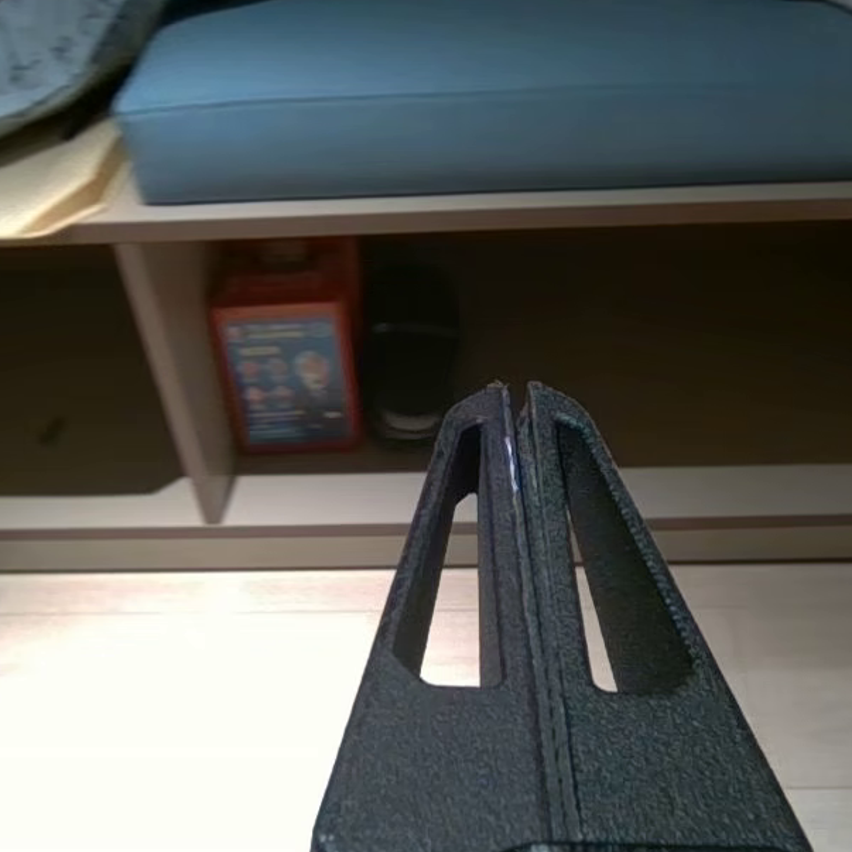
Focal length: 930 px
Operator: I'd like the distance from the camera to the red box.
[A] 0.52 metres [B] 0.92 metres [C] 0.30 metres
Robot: [B] 0.92 metres
